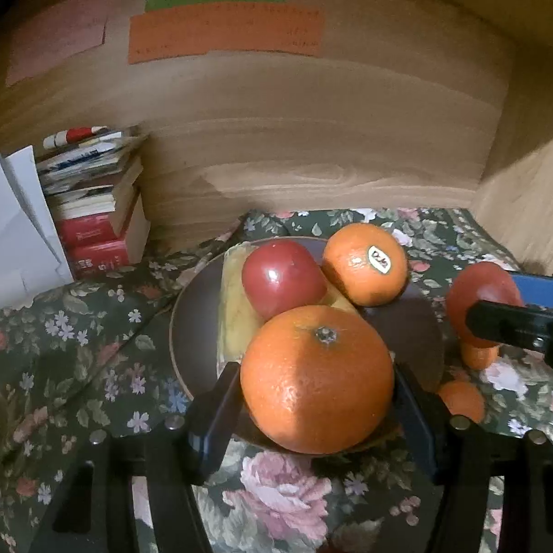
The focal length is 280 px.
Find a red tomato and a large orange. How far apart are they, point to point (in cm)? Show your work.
Red tomato: at (281, 275), depth ≈ 14.2 cm
Large orange: at (317, 376), depth ≈ 8.8 cm
Gap across the image ≈ 4.1 cm
Depth gap = 14.2 - 8.8 = 5.4 cm
Straight-line distance = √(gap across the image² + depth gap²) = √(4.1² + 5.4²) = 6.8 cm
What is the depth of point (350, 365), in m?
0.093
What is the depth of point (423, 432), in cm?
7.4
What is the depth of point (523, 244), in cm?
34.8
